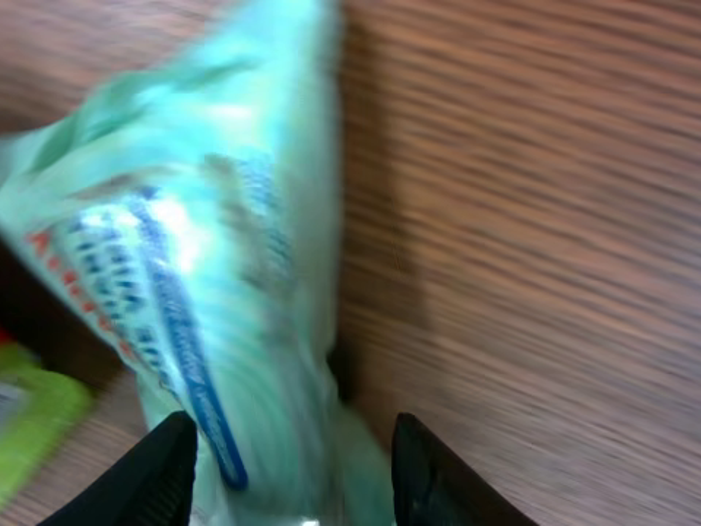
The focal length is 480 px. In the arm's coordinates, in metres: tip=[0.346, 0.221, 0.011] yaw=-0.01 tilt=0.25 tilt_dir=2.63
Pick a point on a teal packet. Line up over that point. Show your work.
Teal packet: pixel (159, 202)
Where the gripper would land: (292, 434)
Error right in the image ≈ -0.025 m
Error up in the image ≈ 0.046 m
Image right, in the arm's axes = (cos(yaw), sin(yaw)) = (cos(-0.01), sin(-0.01)) = (1.000, -0.010)
Image up, in the arm's axes = (-sin(yaw), cos(yaw)) = (0.010, 1.000)
Move = error right * image right + error up * image up = -0.025 * (1.000, -0.010) + 0.046 * (0.010, 1.000) = (-0.025, 0.046) m
Goal = tip + move = (0.346, 0.221) + (-0.025, 0.046) = (0.321, 0.267) m
Distance to move = sqrt((-0.025)^2 + 0.046^2) = 0.052 m
Lined up before the move (within 0.02 m)? 0.052 >= 0.02, so no
